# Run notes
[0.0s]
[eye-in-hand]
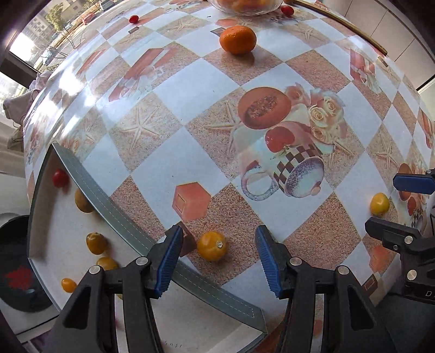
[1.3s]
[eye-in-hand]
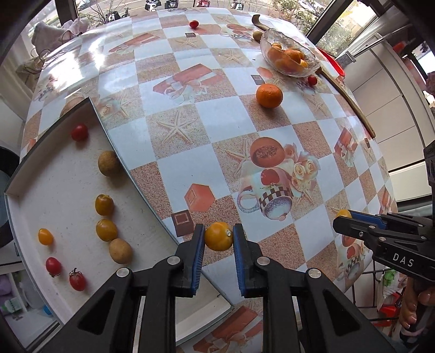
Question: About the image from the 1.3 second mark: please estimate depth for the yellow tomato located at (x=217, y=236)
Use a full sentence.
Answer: The photo places the yellow tomato located at (x=217, y=236) at a depth of 0.109 m.

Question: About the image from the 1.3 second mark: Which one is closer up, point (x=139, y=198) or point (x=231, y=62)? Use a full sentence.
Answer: Weighing point (x=139, y=198) against point (x=231, y=62) for camera distance, the nearer is point (x=139, y=198).

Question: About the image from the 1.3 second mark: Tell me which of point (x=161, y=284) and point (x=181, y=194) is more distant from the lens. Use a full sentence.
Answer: Comparing how far point (x=161, y=284) and point (x=181, y=194) are from the camera, the farther is point (x=181, y=194).

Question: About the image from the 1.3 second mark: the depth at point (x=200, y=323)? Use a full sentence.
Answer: Point (x=200, y=323) has a depth from the camera of 0.129 m.

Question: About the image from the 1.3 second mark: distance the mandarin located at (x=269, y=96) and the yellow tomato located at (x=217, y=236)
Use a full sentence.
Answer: distance from the mandarin located at (x=269, y=96) to the yellow tomato located at (x=217, y=236) is roughly 0.189 m

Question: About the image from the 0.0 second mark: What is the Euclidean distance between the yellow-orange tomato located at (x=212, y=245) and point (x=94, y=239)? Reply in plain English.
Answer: Straight-line distance, the yellow-orange tomato located at (x=212, y=245) to point (x=94, y=239): 0.109 m.

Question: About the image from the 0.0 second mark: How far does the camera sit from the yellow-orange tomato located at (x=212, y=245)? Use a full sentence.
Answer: Relative to the camera, the yellow-orange tomato located at (x=212, y=245) sits at a depth of 0.109 m.

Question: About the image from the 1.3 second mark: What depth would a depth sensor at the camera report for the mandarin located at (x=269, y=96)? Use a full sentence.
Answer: The mandarin located at (x=269, y=96) has a depth from the camera of 0.196 m.

